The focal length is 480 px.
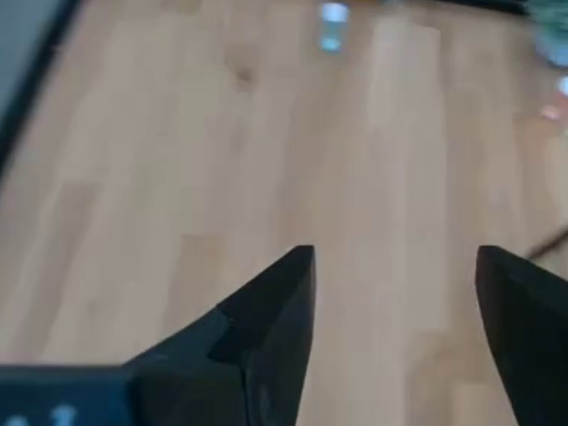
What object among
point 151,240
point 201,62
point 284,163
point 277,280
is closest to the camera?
point 277,280

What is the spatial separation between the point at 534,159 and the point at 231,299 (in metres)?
0.586

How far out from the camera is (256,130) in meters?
0.564

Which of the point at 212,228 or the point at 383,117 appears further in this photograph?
the point at 383,117

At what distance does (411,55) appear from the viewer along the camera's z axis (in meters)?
0.627

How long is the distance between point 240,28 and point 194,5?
2.84 inches

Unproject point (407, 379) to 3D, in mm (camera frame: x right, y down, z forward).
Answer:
(118, 158, 450)

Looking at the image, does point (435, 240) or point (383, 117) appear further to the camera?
point (383, 117)

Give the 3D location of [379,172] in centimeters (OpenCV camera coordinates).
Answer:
(11.1, -4.7, 54.6)

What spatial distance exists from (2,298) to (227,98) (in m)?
0.305

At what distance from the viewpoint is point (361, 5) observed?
0.662 metres

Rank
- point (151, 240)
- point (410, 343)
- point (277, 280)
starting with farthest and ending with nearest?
point (151, 240) → point (410, 343) → point (277, 280)

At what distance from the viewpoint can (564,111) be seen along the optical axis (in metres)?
0.584

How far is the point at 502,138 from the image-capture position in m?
0.574

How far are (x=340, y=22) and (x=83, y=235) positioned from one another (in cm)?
37.7

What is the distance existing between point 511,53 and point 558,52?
0.210 ft

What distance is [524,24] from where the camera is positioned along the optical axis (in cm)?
66.7

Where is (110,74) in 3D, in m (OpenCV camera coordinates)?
(-0.203, -0.164, 0.589)

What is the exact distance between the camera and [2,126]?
545mm

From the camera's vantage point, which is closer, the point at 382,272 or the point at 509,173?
the point at 382,272

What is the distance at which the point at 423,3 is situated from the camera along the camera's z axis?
0.672 metres

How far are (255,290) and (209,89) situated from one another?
1.754ft

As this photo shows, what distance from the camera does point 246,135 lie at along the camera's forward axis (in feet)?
1.837
